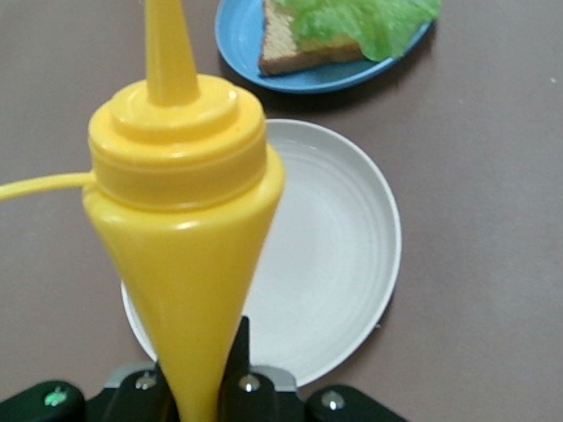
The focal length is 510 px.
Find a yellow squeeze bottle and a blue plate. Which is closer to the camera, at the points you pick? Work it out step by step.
Yellow squeeze bottle: pixel (180, 203), depth ≈ 9.8 cm
Blue plate: pixel (238, 24), depth ≈ 47.3 cm
Comparison: 9.8 < 47.3
Closer to the camera: yellow squeeze bottle
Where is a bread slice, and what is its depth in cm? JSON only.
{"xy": [282, 55], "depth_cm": 42.6}
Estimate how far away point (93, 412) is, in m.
0.114
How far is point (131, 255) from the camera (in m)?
0.101
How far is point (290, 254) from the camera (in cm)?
35.2
